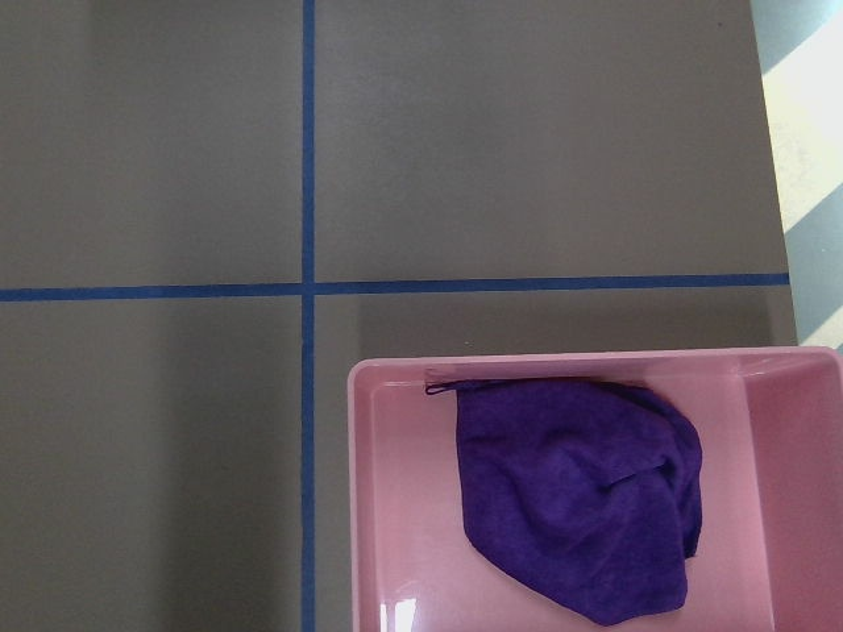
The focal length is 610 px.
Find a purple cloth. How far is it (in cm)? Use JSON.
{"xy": [581, 470], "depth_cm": 44.3}
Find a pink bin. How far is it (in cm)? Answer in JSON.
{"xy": [765, 407], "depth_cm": 47.2}
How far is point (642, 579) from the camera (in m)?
0.447
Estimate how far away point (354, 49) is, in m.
0.532
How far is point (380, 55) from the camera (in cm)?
53.2
